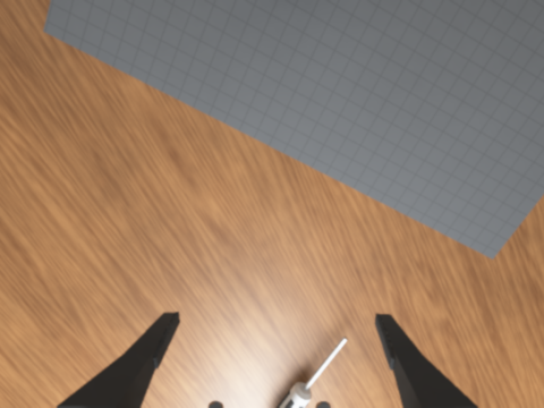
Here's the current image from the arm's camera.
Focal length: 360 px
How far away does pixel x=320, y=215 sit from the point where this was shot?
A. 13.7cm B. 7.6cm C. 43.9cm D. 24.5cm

D. 24.5cm

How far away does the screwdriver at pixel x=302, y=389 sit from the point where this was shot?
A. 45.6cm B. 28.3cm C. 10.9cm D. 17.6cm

B. 28.3cm

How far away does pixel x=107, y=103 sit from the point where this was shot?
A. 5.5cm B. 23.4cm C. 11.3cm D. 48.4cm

B. 23.4cm

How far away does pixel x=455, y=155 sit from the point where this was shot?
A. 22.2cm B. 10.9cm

A. 22.2cm

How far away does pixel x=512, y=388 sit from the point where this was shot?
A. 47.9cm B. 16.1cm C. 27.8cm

C. 27.8cm

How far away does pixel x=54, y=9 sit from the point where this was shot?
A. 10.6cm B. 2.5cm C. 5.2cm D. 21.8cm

D. 21.8cm

